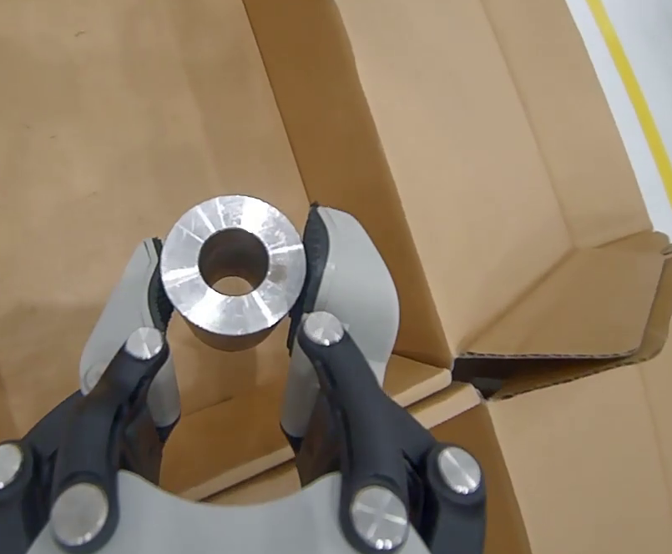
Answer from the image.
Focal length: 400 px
### Compare the depth of point <338, 205> and point <354, 431>; which is closer to the camera? Tell me briefly.
Point <354, 431> is the nearer one.

### Compare the depth of point <473, 310> and point <543, 158>; which is closer to the camera? Tell me briefly.
Point <473, 310> is the nearer one.

### Compare the depth of point <320, 280> and point <267, 546>; which is closer to the camera? Tell me briefly.
Point <267, 546> is the nearer one.

### i need the depth for point <240, 206>
Round it. Tell me briefly.
The depth is 11 centimetres.

